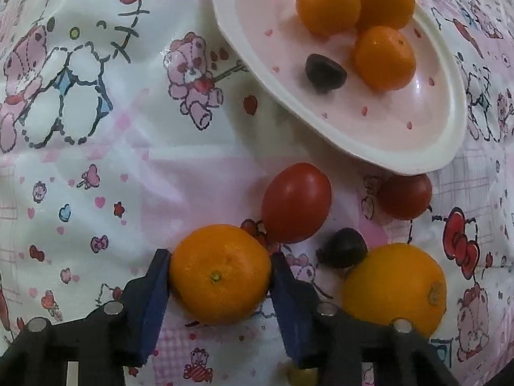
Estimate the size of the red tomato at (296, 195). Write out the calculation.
Physical span ≈ 3.6 cm
Edges: (296, 164), (296, 242)
Span in pixels = 242 - 164 = 78 px
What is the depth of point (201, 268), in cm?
9.9
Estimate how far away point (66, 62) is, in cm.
11.9
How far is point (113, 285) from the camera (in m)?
0.113
